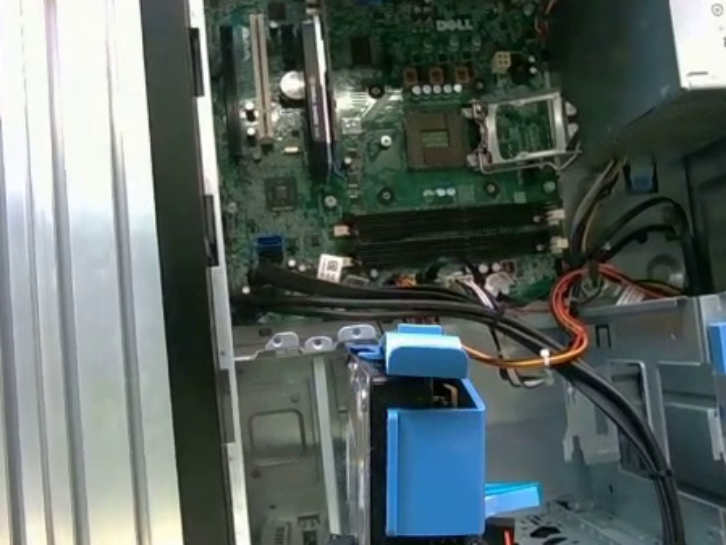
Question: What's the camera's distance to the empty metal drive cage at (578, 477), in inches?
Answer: 18

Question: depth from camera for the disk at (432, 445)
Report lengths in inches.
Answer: 5

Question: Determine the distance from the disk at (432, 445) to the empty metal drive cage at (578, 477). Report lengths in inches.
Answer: 15

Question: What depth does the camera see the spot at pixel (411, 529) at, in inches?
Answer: 5

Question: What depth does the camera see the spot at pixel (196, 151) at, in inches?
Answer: 11

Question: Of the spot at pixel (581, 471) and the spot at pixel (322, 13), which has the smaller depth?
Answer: spot at pixel (322, 13)

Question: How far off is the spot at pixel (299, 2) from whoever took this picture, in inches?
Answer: 18

